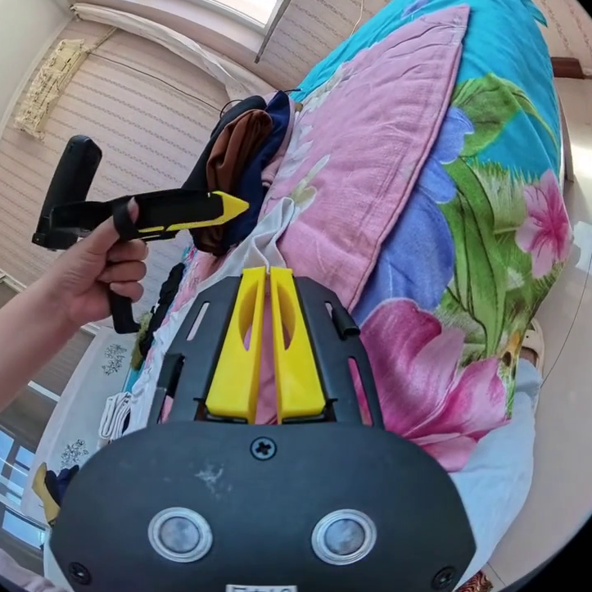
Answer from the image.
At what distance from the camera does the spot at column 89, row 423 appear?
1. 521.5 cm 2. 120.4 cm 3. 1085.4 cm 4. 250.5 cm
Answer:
2
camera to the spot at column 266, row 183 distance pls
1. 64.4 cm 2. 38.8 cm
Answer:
2
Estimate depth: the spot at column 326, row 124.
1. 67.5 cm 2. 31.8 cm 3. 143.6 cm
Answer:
2
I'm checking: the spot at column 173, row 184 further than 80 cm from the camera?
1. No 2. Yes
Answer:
2
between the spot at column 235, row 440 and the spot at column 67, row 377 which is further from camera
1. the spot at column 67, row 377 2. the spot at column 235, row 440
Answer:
1
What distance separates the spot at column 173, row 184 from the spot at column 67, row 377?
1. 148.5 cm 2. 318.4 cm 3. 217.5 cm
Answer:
3
